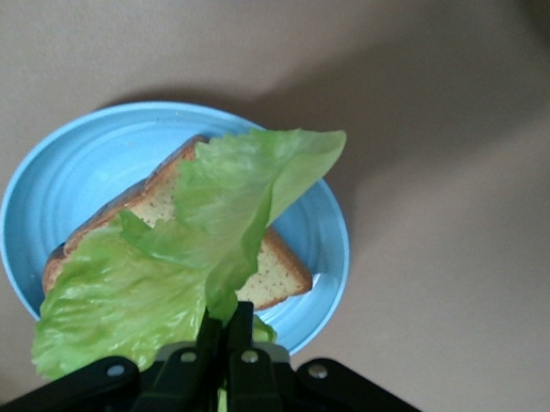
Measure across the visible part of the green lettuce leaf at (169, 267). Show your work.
Actual size: about 14.4 cm
Edges: (39, 373), (339, 131)
Apparent size = sqrt((339 - 39)^2 + (373 - 131)^2) = 385 px
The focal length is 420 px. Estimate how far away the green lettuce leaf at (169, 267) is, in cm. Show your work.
Depth = focal length * actual size / apparent size = 420 * 14.4 / 385 = 15.7 cm
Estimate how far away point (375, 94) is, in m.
0.22
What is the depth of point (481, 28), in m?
0.21
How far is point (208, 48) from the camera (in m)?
0.21
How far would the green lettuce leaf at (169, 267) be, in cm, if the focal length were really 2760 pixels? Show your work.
Depth = focal length * actual size / apparent size = 2760 * 14.4 / 385 = 103.2 cm
